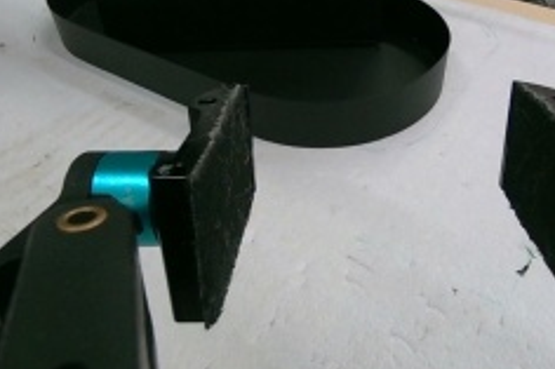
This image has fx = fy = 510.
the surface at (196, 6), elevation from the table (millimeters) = 33
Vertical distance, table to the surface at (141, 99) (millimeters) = 0
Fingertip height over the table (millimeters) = 98
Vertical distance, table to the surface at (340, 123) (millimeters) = 17
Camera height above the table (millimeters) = 176
